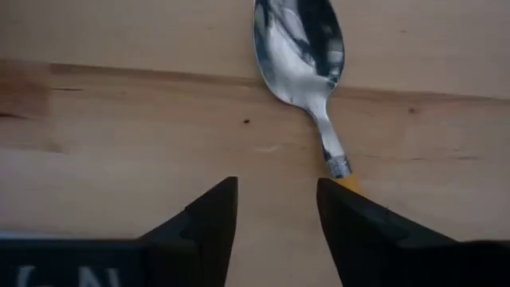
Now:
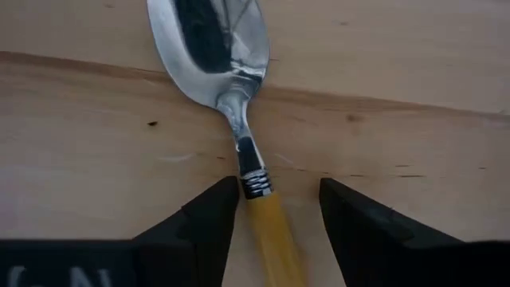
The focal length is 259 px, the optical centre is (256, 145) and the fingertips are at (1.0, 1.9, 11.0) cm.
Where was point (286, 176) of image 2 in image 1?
[359, 161]
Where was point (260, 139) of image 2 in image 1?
[338, 131]
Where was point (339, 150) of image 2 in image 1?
[403, 138]
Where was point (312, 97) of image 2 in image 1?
[378, 95]
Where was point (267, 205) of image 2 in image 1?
[347, 184]
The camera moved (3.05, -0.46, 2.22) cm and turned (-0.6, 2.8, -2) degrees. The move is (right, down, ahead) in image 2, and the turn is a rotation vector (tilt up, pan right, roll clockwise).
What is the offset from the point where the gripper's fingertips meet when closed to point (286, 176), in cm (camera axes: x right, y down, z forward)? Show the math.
Match in image 1: (359, 161)
Lens distortion: small
With the camera's turn undone = (359, 161) rotated by (0.6, -2.8, 2) degrees = (344, 161)
Shift in x = 344 - 286 = 58 px
Pixels from centre = 344 - 256 = 88 px
Depth = (focal length · move right - pixels from centre · move ahead) / shift = (259 · 3.05 - 88 · 2.22) / 58 = (789.95 - 195.36) / 58 = 594.59 / 58 = 10.3 cm
Right of the camera = (x - centre x) · depth / focal length = (286 - 256) · 10.3 / 259 = 1.2 cm
Down from the camera = (y - centre y) · depth / focal length = (176 - 145) · 10.3 / 259 = 1.2 cm
Offset = (right, down, depth) - fingertips = (1.2, 1.2, 10.3) - (1.0, 1.9, 11.0) = (0.2, -0.7, -0.7) cm
Is that point where the fingertips would close? yes
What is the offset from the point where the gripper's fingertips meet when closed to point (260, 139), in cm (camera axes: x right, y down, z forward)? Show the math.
Match in image 1: (338, 131)
Lens distortion: small
With the camera's turn undone = (338, 131) rotated by (0.6, -2.8, 2) degrees = (325, 131)
Shift in x = 325 - 260 = 65 px
Pixels from centre = 325 - 256 = 69 px
Depth = (focal length · move right - pixels from centre · move ahead) / shift = (259 · 3.05 - 69 · 2.22) / 65 = (789.95 - 153.18) / 65 = 636.77 / 65 = 9.8 cm
Right of the camera = (x - centre x) · depth / focal length = (260 - 256) · 9.8 / 259 = 0.2 cm
Down from the camera = (y - centre y) · depth / focal length = (139 - 145) · 9.8 / 259 = -0.2 cm
Offset = (right, down, depth) - fingertips = (0.2, -0.2, 9.8) - (1.0, 1.9, 11.0) = (-0.8, -2.1, -1.2) cm
Is that point where the fingertips would close? no
